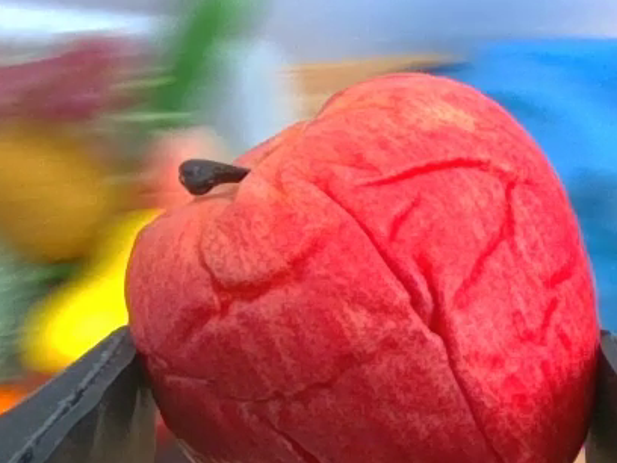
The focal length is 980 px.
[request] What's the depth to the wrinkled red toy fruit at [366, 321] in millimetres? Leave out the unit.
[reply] 111
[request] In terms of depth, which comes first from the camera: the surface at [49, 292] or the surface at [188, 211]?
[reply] surface at [188, 211]
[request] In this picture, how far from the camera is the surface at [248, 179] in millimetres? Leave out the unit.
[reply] 124
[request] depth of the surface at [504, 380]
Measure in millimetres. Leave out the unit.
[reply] 115
